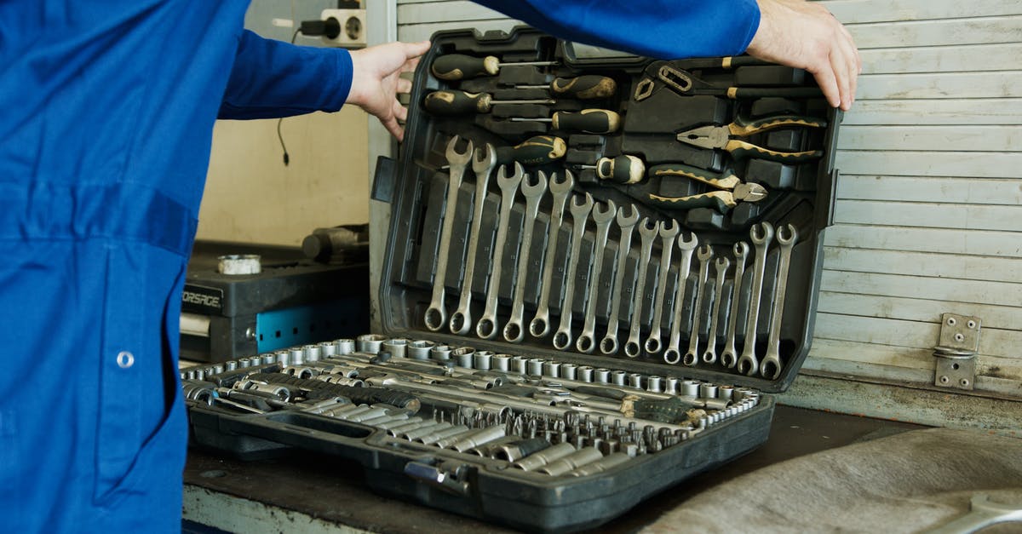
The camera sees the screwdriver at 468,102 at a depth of 164 centimetres.
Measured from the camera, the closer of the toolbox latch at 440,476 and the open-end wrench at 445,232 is the toolbox latch.
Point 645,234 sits 155 centimetres from the camera.
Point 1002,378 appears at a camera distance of 147 centimetres.
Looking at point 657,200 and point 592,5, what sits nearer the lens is point 592,5.
